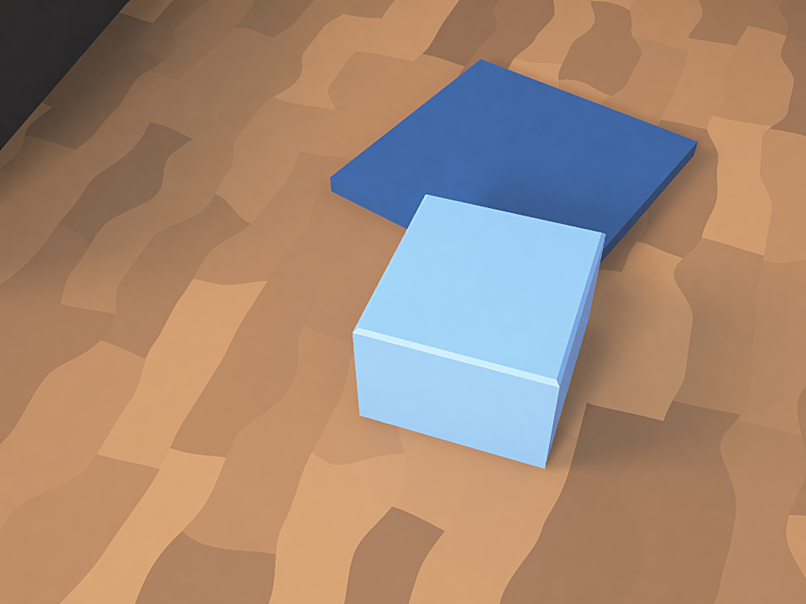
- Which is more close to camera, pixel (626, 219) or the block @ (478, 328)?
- the block @ (478, 328)
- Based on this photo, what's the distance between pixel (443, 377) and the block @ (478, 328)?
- approx. 1.4 cm
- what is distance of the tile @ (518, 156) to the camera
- approx. 30.2 cm
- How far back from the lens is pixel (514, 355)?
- approx. 20.4 cm
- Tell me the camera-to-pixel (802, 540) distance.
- approx. 20.9 cm
